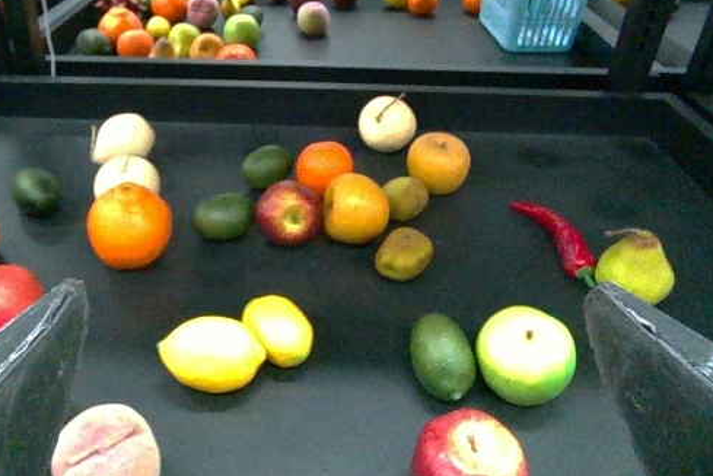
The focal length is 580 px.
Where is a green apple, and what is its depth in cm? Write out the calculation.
Location: (525, 354)
Edges: (526, 305), (526, 406)
Span in the image = 406 - 305 = 101 px
Physical span: about 8.9 cm
Depth = focal length * physical span / span in the image = 580 * 8.9 / 101 = 51.1 cm
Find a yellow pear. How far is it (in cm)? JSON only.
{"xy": [634, 266], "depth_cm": 61.1}
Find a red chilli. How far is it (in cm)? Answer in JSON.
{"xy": [570, 244], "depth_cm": 69.0}
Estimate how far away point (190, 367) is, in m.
0.52
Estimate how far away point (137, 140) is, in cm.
85.2
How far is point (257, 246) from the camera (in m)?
0.73
